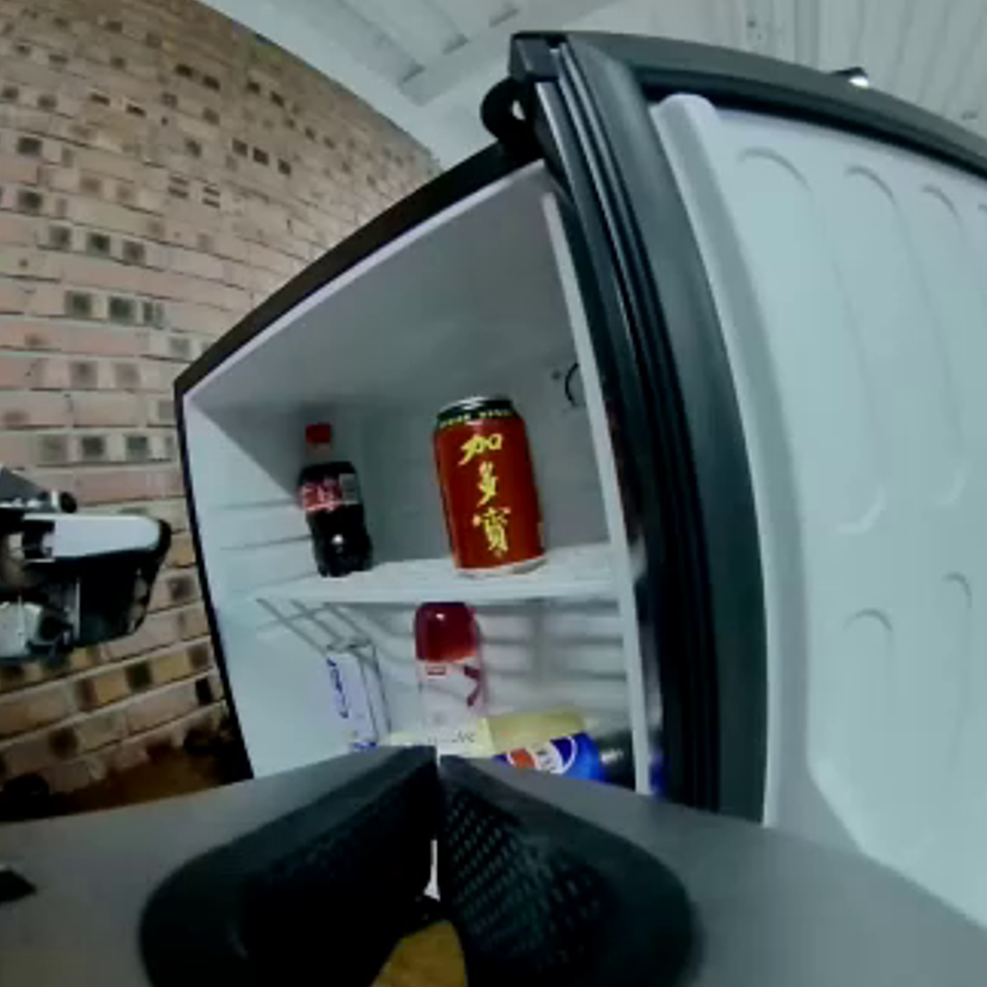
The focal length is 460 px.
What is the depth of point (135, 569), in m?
0.286
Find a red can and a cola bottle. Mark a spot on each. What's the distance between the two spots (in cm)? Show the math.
Red can: at (484, 490), depth ≈ 30.3 cm
Cola bottle: at (334, 502), depth ≈ 45.5 cm
Gap across the image ≈ 14.0 cm
Depth gap = 45.5 - 30.3 = 15.2 cm
Distance = √(gap across the image² + depth gap²) = √(14.0² + 15.2²) = 20.7 cm
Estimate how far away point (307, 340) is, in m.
0.320
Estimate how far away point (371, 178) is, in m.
1.202
